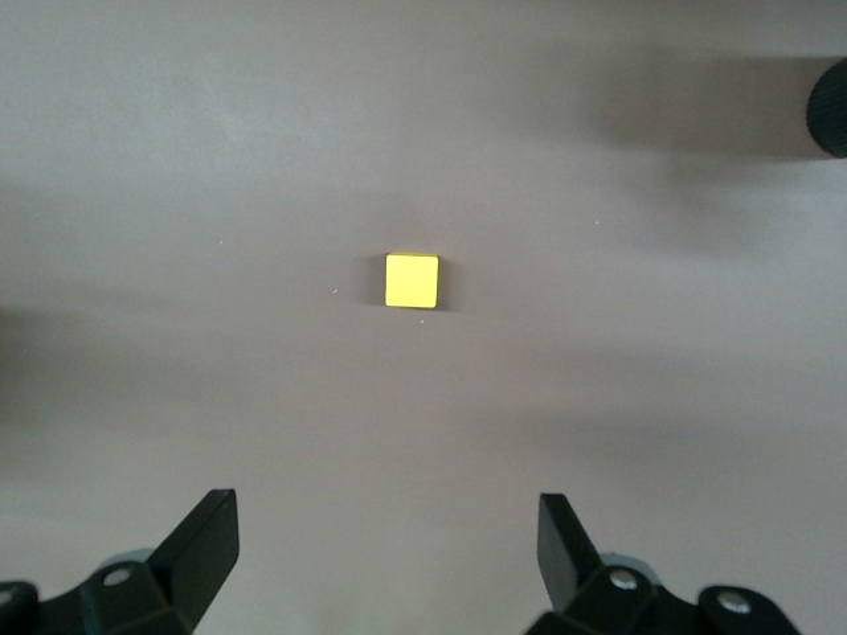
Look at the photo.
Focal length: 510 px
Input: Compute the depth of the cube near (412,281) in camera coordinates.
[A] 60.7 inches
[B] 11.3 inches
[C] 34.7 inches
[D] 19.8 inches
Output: D
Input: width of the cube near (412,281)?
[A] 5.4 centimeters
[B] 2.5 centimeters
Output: A
